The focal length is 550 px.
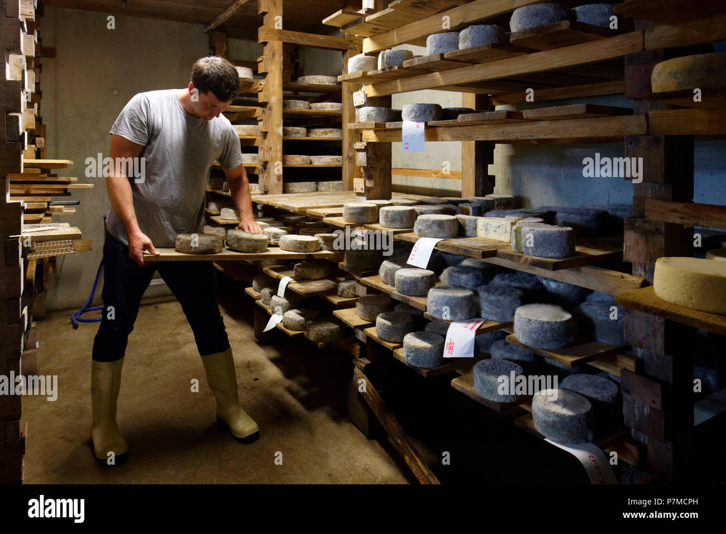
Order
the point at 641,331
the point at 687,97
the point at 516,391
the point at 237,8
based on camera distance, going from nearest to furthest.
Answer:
the point at 687,97 < the point at 641,331 < the point at 516,391 < the point at 237,8

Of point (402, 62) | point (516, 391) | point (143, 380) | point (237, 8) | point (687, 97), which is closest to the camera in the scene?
point (687, 97)

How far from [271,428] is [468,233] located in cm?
190

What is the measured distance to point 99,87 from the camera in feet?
22.3

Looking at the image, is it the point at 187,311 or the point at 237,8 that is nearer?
the point at 187,311

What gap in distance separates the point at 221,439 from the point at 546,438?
214cm

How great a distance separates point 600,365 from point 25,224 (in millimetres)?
3781

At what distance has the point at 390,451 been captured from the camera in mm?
3344

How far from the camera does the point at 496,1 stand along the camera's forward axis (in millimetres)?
2516

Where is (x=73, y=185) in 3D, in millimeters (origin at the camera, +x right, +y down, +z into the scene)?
(-2298, -646, 4383)

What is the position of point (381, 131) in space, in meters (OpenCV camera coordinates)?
(0.11, -0.84, 3.42)

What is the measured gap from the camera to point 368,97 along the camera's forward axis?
11.6ft

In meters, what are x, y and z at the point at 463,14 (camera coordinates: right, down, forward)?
(0.49, -1.24, 2.71)

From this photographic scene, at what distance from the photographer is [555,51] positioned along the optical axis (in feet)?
7.48

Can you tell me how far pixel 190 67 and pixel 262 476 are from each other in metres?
5.87

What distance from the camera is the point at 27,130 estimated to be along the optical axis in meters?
4.59

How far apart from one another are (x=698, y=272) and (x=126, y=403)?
148 inches

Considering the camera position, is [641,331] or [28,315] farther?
[28,315]

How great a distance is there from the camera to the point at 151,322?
600 cm

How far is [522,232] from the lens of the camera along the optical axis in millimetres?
2176

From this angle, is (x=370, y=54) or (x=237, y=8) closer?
(x=370, y=54)

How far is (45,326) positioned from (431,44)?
5.35 meters

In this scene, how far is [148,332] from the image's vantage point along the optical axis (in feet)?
18.5
